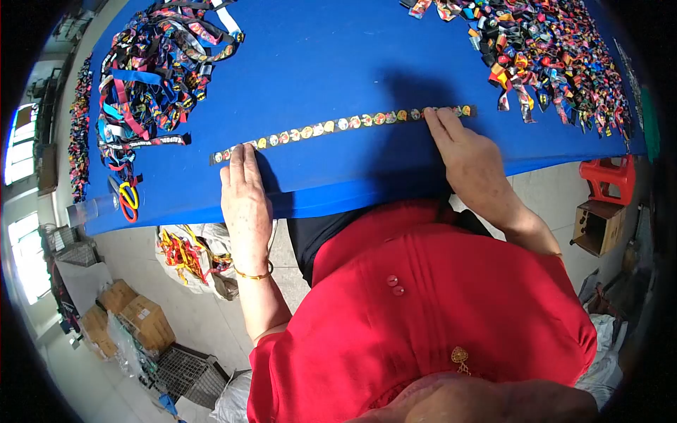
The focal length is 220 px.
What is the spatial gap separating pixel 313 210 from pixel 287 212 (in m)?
0.054

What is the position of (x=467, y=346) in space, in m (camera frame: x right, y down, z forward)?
(0.117, 0.126, 0.137)

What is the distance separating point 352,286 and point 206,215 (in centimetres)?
30.5

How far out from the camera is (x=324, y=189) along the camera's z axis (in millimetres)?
379

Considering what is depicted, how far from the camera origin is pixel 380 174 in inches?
13.67

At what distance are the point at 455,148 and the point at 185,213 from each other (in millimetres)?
480

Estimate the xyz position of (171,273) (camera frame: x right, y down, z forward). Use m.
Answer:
(-1.107, 0.453, 1.096)

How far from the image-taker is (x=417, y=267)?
0.696ft

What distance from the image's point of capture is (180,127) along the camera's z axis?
323mm

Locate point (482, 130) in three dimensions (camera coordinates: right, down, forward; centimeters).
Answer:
(24.1, -12.5, 28.1)

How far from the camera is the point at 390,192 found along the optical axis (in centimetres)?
38.7

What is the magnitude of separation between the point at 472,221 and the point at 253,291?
1.437 feet

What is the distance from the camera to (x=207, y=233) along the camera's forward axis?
0.929 meters

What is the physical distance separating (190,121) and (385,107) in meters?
0.350

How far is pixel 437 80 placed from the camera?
10.41 inches

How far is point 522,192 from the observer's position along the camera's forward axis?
0.978 m

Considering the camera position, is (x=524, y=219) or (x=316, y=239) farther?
(x=316, y=239)

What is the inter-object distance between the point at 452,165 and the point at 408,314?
0.584ft

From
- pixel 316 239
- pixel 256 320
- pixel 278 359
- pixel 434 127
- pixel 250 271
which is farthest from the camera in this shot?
pixel 316 239

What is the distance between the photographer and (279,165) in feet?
1.056

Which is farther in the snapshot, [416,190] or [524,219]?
[416,190]

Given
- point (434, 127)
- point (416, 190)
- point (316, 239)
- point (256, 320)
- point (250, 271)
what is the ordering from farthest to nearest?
point (316, 239)
point (416, 190)
point (256, 320)
point (250, 271)
point (434, 127)
